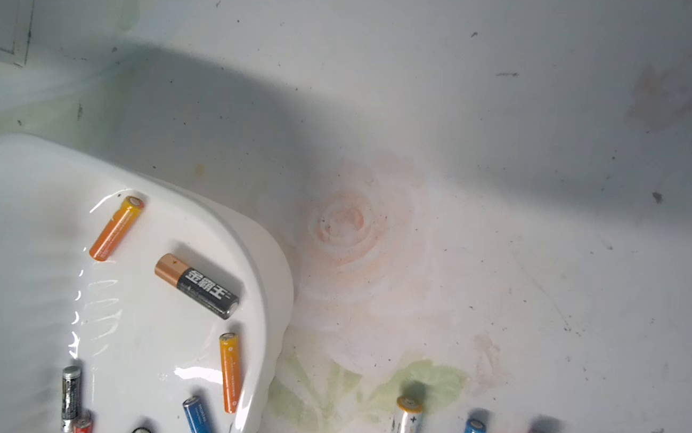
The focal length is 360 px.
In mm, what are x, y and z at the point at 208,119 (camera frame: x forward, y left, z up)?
(210, 78, 50)

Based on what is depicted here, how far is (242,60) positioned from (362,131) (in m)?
0.076

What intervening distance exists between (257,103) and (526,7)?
0.449 ft

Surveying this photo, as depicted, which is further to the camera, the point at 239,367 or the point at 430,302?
the point at 239,367

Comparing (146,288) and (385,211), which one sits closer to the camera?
(385,211)

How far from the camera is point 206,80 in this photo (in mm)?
209

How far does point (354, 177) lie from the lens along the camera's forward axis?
194 mm

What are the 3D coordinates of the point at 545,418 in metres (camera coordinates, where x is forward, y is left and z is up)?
(0.179, -0.104, -0.099)

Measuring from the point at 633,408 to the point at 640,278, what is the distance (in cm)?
6.2

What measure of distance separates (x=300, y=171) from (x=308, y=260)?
4.6cm

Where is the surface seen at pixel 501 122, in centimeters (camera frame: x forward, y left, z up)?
(18.0, -7.4, 4.1)

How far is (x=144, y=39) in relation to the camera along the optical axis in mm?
216

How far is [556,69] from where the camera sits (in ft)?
0.573

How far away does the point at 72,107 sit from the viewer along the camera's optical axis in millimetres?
229

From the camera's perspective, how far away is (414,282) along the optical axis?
19.0 cm

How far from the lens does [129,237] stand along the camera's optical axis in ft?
0.728

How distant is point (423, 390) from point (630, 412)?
100 mm

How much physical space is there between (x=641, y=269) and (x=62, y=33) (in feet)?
1.117

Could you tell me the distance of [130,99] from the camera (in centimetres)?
22.0

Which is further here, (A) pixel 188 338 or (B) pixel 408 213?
(A) pixel 188 338

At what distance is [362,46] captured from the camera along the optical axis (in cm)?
19.2
